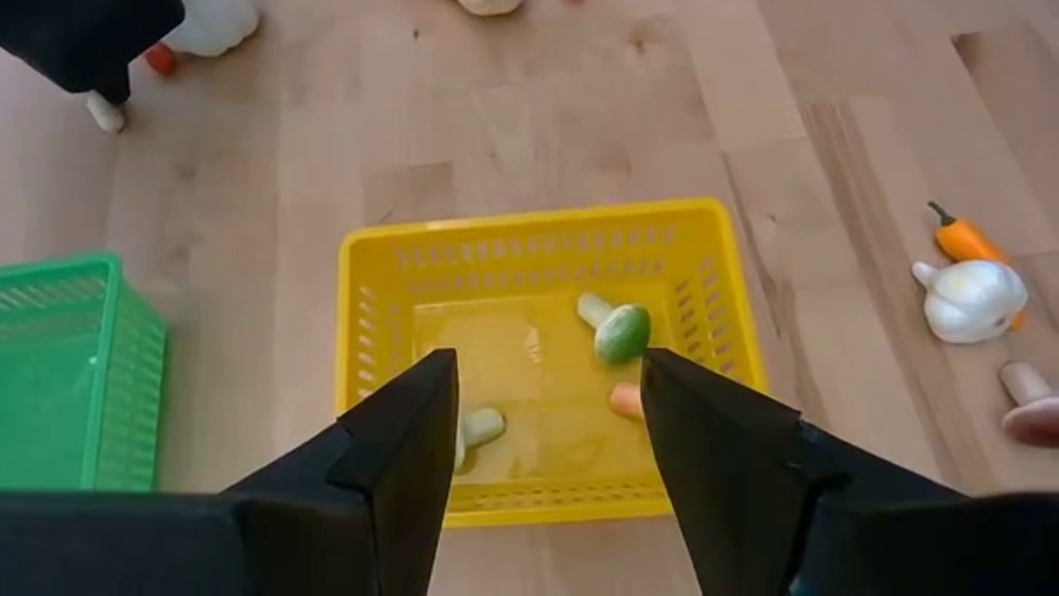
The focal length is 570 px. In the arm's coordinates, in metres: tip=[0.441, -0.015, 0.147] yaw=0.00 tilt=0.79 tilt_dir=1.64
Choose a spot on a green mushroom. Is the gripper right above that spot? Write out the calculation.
Green mushroom: pixel (623, 324)
Where the gripper would land: (548, 477)
Offset right in the image ≈ 0.032 m
Offset up in the image ≈ 0.056 m
Image right, in the arm's axes = (cos(yaw), sin(yaw)) = (cos(0.00), sin(0.00)) = (1.000, 0.000)
Image up, in the arm's axes = (-sin(yaw), cos(yaw)) = (0.000, 1.000)
Move = offset right * image right + offset up * image up = 0.032 * (1.000, 0.000) + 0.056 * (0.000, 1.000) = (0.032, 0.056) m
Target = tip + move = (0.441, -0.015) + (0.032, 0.056) = (0.473, 0.041) m
Distance to move = sqrt(0.032^2 + 0.056^2) = 0.064 m
Lined up (within 0.02 m)? 0.064 >= 0.02, so no
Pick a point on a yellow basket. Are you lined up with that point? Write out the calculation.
Yellow basket: pixel (467, 285)
Where the gripper would land: (548, 477)
Offset right in the image ≈ -0.035 m
Offset up in the image ≈ 0.082 m
Image right, in the arm's axes = (cos(yaw), sin(yaw)) = (cos(0.00), sin(0.00)) = (1.000, 0.000)
Image up, in the arm's axes = (-sin(yaw), cos(yaw)) = (0.000, 1.000)
Move = offset right * image right + offset up * image up = -0.035 * (1.000, 0.000) + 0.082 * (0.000, 1.000) = (-0.035, 0.082) m
Target = tip + move = (0.441, -0.015) + (-0.035, 0.082) = (0.406, 0.067) m
Distance to move = sqrt((-0.035)^2 + 0.082^2) = 0.089 m
Lined up (within 0.02 m)? 0.089 >= 0.02, so no
